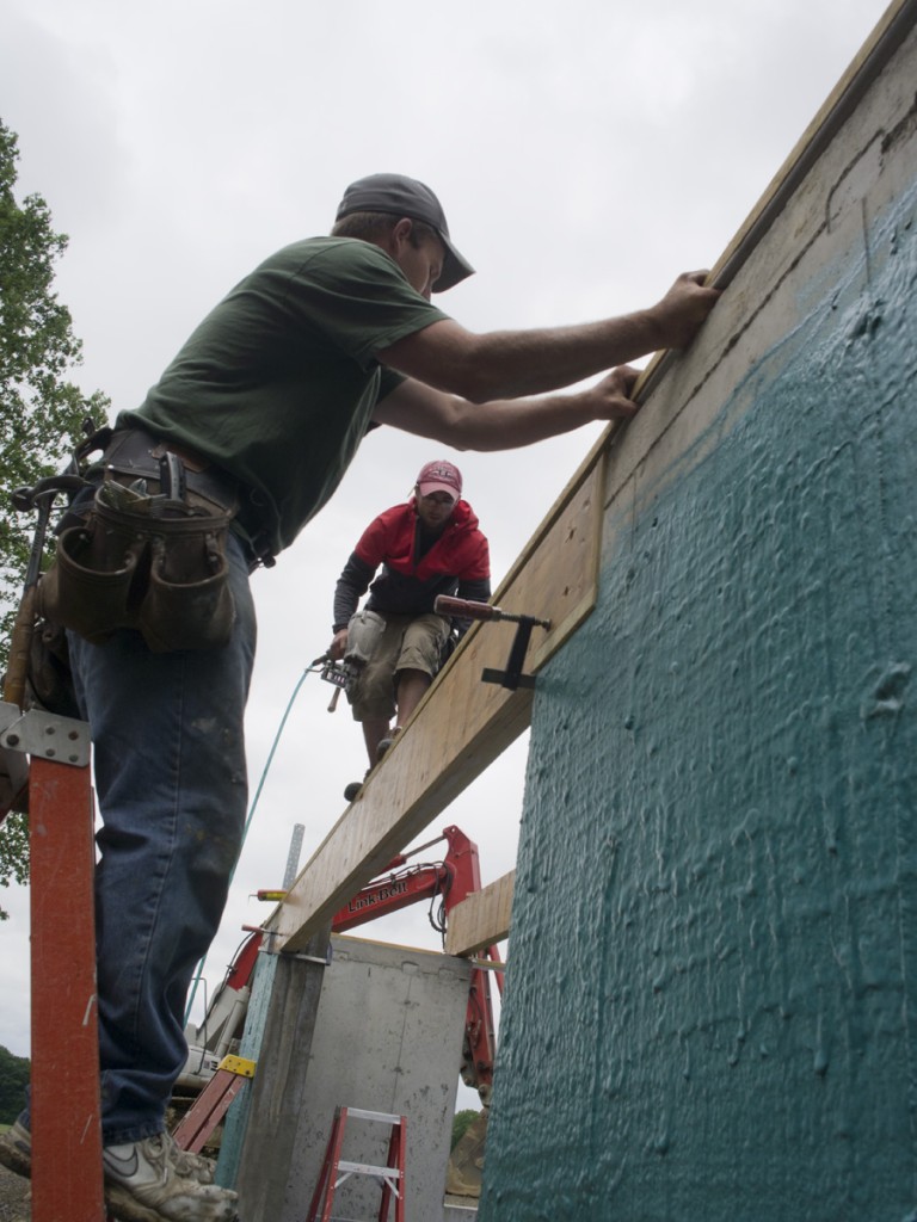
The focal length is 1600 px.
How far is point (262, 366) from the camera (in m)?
2.597
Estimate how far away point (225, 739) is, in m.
2.360
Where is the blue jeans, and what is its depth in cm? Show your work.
Position in the image: (161, 844)
Edge pixels: (133, 1136), (231, 536)
Size in pixels = sqrt((231 - 133)^2 + (1136 - 536)^2) = 608 px
Actual size: about 86.7 cm
Depth = focal length * actual size / size in pixels = 1600 * 86.7 / 608 = 228.2 cm
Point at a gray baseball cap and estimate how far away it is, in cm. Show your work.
Position in the image: (411, 207)
Edge pixels: (358, 179), (473, 270)
Size in pixels = sqrt((473 - 358)^2 + (270 - 179)^2) = 147 px
Actual size: about 26.8 cm
Depth = focal length * actual size / size in pixels = 1600 * 26.8 / 147 = 291.7 cm
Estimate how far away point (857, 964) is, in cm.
169.1
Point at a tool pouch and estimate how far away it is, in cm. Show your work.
Position in the image: (143, 576)
Edge pixels: (48, 572), (229, 587)
Size in pixels = sqrt((229 - 48)^2 + (587 - 572)^2) = 182 px
Actual size: about 26.2 cm
Depth = focal length * actual size / size in pixels = 1600 * 26.2 / 182 = 230.3 cm
